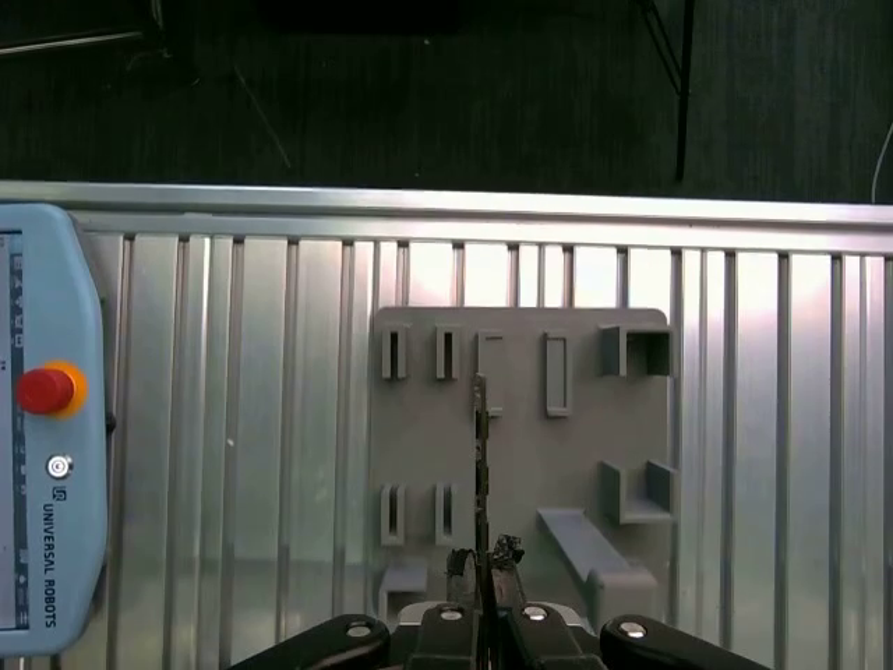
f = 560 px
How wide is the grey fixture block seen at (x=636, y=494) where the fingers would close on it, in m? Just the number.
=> 0.050
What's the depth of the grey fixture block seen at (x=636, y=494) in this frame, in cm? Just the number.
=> 38.3
